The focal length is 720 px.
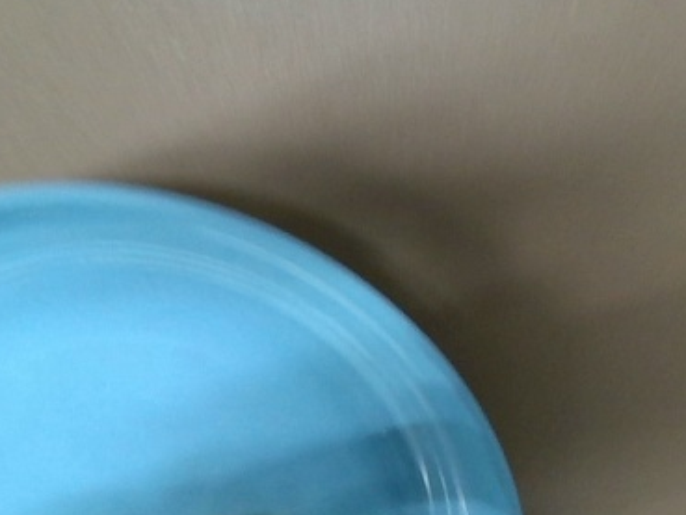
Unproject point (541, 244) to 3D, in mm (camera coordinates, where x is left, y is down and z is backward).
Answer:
(-47, -3, -171)

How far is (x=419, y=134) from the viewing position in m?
0.167

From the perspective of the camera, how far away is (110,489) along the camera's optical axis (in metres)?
0.183

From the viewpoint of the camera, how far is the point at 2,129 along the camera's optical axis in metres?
0.169

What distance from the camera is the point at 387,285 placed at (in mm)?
174

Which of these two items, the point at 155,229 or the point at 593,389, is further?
the point at 593,389

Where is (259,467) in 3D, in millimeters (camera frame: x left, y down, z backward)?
(21, 54, -181)

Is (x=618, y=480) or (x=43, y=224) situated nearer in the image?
(x=43, y=224)

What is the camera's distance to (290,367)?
6.82 inches

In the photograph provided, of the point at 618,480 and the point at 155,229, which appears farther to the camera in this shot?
the point at 618,480

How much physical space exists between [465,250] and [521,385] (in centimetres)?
3.8

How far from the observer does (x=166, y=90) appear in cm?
16.6

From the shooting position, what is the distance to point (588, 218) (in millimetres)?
170

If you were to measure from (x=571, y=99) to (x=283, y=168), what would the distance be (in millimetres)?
67

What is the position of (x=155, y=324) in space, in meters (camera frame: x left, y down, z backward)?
(0.045, 0.016, -0.173)

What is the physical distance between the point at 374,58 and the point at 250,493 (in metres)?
0.111

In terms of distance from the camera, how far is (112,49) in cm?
16.4

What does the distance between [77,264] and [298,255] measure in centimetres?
5.5

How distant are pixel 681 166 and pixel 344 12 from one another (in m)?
0.084

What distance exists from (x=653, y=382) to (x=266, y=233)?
4.13 inches

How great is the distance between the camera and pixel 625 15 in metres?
0.160
